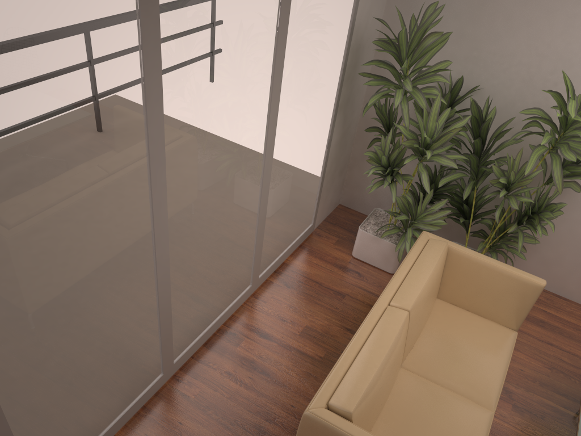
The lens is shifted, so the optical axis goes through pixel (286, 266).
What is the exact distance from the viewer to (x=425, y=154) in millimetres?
3552

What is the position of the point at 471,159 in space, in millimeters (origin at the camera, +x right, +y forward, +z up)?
(1302, 3525, 752)

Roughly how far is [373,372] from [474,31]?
2.73 m

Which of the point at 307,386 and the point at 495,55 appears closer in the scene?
the point at 307,386

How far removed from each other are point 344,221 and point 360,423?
2.74 meters

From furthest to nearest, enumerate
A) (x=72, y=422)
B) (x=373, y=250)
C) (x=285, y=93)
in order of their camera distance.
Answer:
(x=373, y=250), (x=285, y=93), (x=72, y=422)

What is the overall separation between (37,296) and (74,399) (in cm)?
73

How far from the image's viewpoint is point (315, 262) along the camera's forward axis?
4.36m

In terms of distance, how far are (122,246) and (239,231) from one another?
1106 millimetres

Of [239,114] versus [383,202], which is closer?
[239,114]

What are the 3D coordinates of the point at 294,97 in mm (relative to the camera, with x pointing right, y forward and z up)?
(51, 3158, 1067)

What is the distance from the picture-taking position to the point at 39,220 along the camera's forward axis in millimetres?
1777

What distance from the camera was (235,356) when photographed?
3481 mm

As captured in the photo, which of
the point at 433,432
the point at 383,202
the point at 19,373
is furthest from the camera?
the point at 383,202

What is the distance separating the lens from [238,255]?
3415mm

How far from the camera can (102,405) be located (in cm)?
268

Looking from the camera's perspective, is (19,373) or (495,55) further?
(495,55)

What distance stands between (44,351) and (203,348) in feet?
4.89

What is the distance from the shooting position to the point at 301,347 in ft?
11.9

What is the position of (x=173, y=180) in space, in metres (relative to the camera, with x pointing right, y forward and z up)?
(-0.54, 2.39, 0.41)

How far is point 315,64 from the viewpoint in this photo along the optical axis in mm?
3220

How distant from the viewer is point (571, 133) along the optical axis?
3123mm

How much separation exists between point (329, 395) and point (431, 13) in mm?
2454
